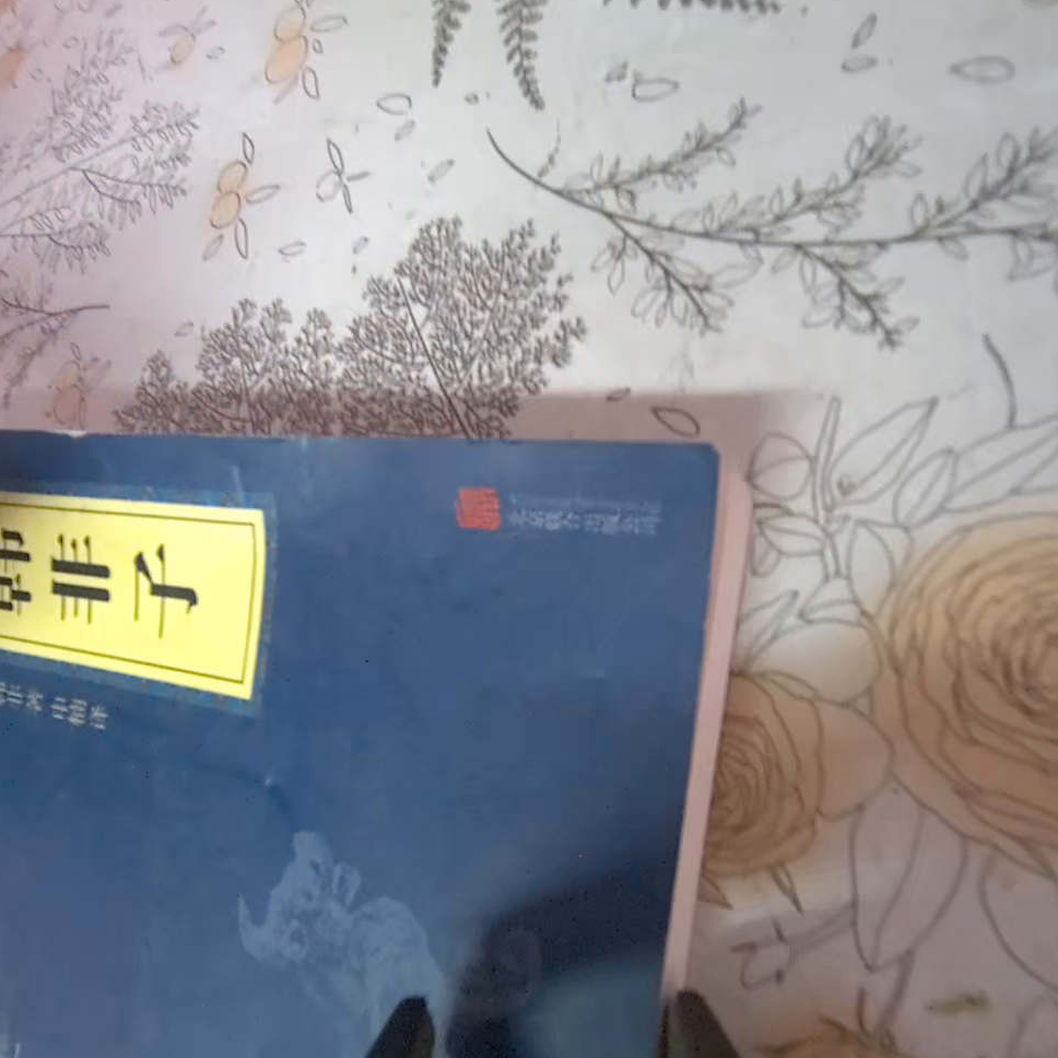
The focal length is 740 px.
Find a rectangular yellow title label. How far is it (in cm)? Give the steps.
Location: (91, 582)
Endpoints: (85, 666), (96, 499)
Size in the image = sqrt((96 - 85)^2 + (666 - 499)^2) = 167 px
Physical size ≈ 2.9 cm
Distance = focal length * physical size / size in the image = 740 * 2.9 / 167 = 12.9 cm
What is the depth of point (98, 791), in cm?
13.4
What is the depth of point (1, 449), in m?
0.14
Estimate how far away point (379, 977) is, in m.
0.11
